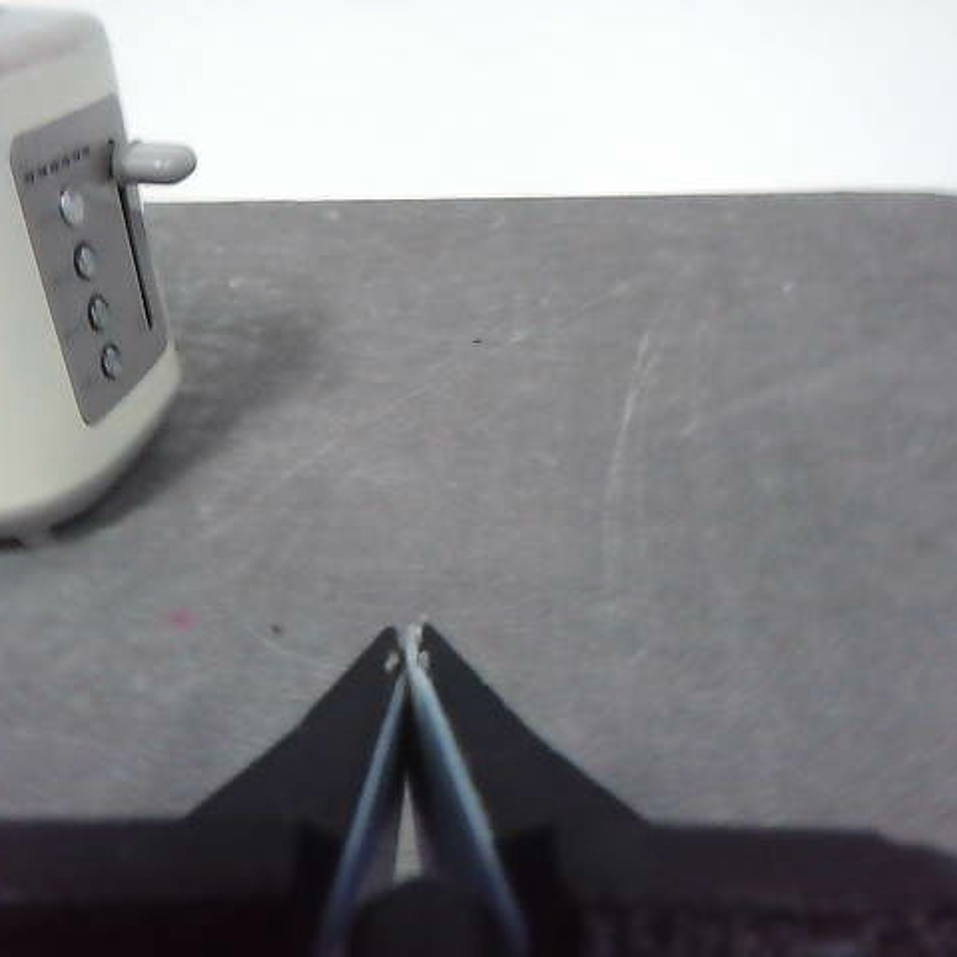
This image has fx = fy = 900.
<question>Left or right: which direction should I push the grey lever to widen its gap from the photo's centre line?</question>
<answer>left</answer>
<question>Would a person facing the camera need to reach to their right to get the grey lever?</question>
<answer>yes</answer>
